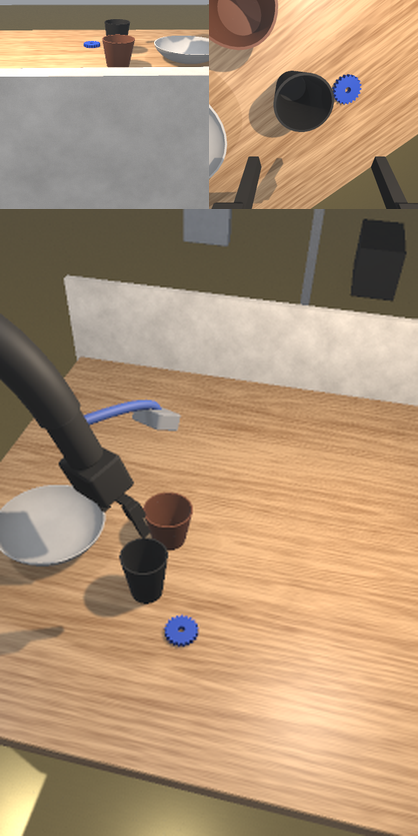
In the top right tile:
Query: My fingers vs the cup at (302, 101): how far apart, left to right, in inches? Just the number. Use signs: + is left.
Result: 0.5
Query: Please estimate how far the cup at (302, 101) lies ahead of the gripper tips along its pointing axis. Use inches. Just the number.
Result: 6.0
